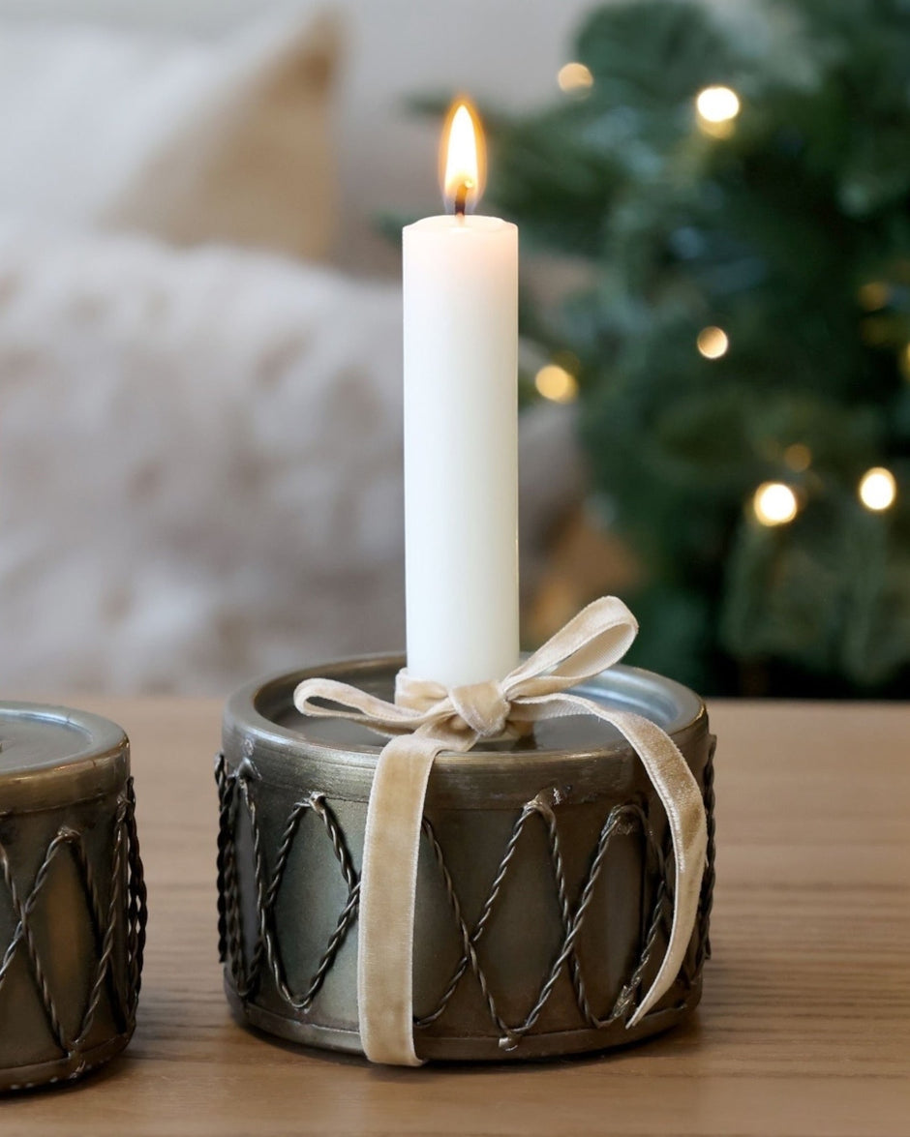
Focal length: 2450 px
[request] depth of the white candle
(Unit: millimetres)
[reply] 474mm
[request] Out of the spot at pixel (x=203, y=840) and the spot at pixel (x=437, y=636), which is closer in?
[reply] the spot at pixel (x=437, y=636)
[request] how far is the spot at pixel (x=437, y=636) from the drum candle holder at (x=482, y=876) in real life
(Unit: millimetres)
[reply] 56mm
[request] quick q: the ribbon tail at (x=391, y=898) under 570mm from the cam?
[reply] yes
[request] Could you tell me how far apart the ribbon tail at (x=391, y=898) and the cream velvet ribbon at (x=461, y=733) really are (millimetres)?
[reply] 42mm
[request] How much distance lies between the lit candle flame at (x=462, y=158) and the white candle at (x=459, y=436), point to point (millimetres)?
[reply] 62mm
